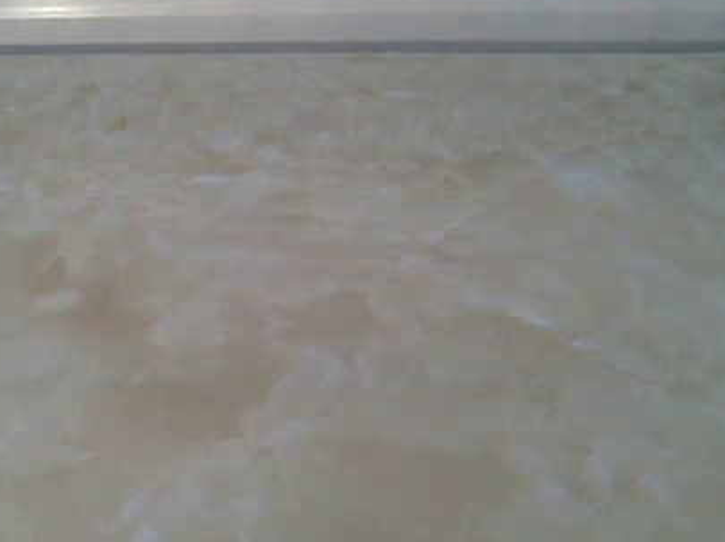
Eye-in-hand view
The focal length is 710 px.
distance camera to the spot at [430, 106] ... 376 millimeters
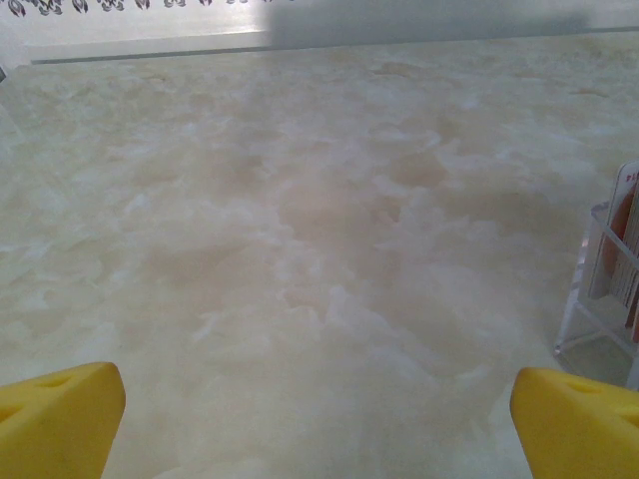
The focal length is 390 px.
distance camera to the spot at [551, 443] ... 79 millimeters
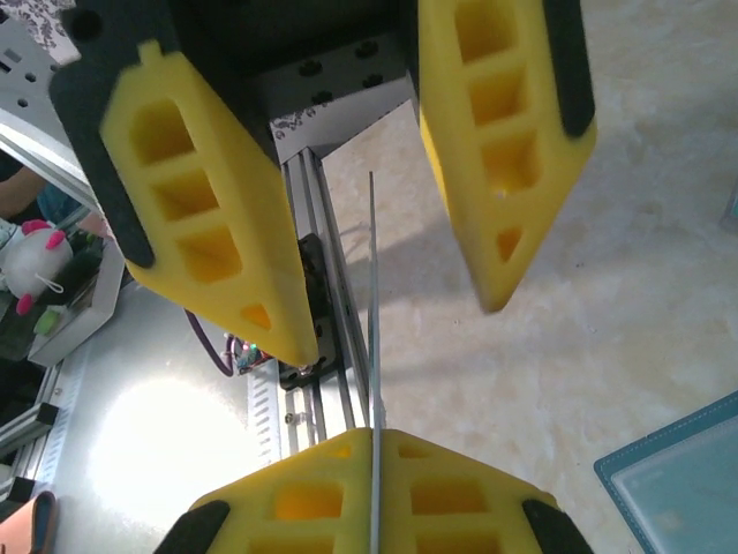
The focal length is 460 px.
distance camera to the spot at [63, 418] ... 663 millimeters
